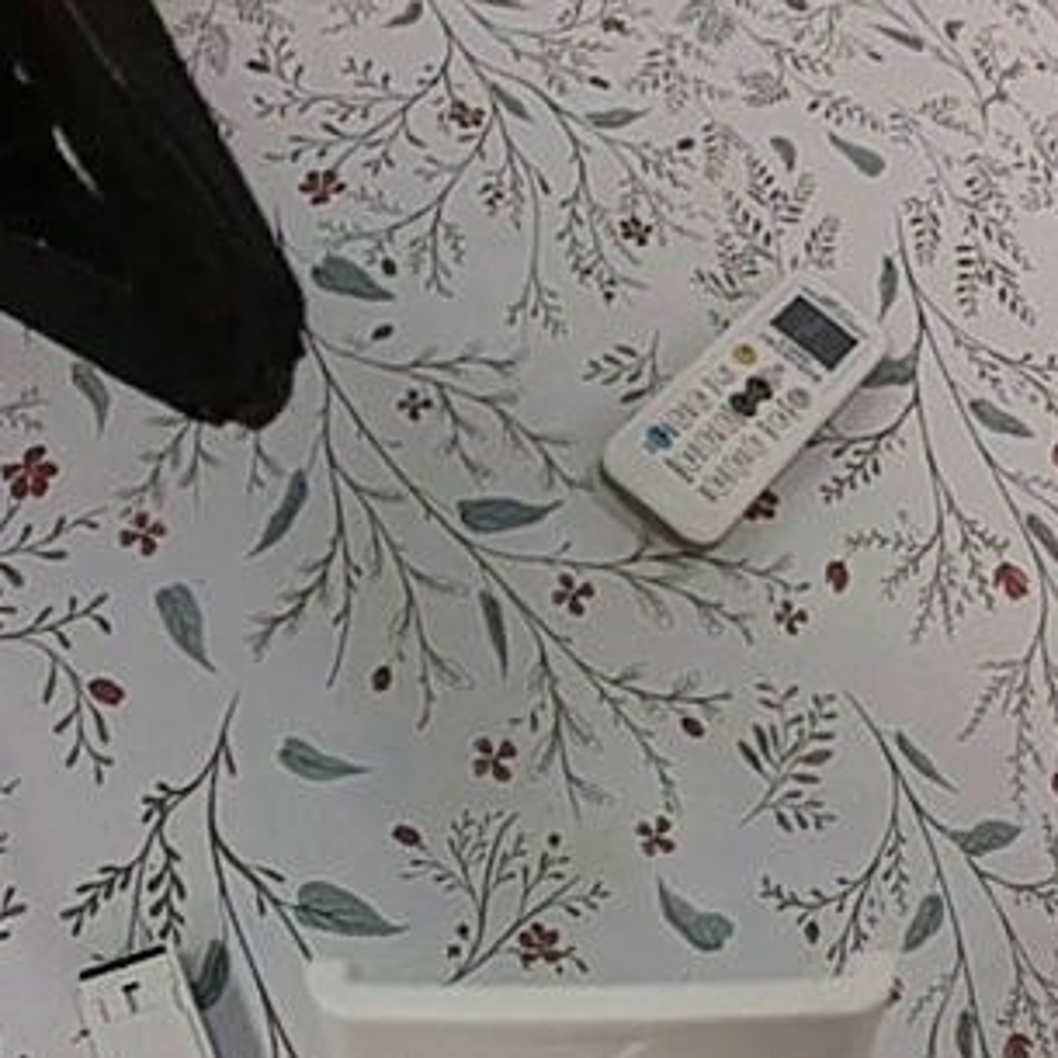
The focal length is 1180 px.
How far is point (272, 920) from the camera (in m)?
0.318
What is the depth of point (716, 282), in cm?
45.9
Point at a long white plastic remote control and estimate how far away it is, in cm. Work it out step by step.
Pixel: (751, 400)
Edge pixels: (701, 359), (794, 452)
Size in pixels = √((794 − 701)² + (452 − 359)²) = 132 px
Physical size ≈ 4.6 cm
Depth = focal length × physical size / size in pixels = 1180 × 4.6 / 132 = 41.1 cm
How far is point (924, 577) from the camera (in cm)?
42.0
